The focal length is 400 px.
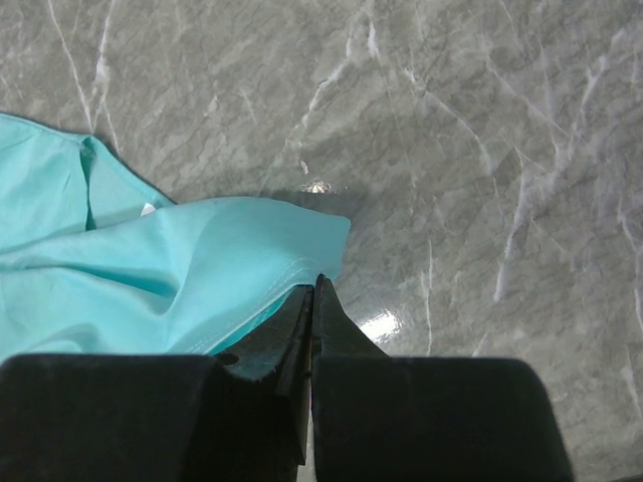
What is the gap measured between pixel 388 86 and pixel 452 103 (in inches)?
1.66

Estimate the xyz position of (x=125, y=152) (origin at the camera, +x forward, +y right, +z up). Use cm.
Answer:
(31.6, -16.5, 7.0)

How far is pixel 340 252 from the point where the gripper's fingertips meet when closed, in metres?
0.106

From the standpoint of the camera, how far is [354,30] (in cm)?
25.4

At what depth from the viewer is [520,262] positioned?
0.813ft

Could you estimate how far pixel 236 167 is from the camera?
291 mm

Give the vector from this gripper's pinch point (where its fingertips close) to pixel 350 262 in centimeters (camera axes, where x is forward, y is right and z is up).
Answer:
(13.0, 2.0, 0.2)

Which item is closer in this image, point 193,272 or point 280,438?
point 280,438

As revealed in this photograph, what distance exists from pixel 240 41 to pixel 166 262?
0.171 metres

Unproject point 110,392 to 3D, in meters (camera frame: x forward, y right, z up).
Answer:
(0.032, -0.018, -0.013)

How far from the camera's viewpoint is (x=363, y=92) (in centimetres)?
25.8

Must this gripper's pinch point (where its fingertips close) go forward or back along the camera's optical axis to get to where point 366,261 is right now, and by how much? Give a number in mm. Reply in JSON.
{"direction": "forward", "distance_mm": 126}

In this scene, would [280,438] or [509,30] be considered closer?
[280,438]

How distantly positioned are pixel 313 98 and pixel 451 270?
0.148m

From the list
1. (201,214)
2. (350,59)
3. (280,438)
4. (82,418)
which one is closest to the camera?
(82,418)

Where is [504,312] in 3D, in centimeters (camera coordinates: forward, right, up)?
(25.5, 11.4, -4.8)

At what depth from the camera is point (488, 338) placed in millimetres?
261

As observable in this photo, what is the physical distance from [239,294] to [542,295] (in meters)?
0.193

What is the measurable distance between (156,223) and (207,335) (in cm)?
9.5

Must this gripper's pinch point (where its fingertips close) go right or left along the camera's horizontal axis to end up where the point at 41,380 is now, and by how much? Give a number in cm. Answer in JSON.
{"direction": "left", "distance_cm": 1.9}

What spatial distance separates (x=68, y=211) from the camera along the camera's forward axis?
1.114ft

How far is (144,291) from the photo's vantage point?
31.2 cm

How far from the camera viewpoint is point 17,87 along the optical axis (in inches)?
13.26

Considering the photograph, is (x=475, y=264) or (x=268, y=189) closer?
(x=475, y=264)

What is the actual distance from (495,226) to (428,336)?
0.087m

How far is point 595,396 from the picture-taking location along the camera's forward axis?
0.248m

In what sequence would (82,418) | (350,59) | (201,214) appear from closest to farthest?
(82,418)
(350,59)
(201,214)
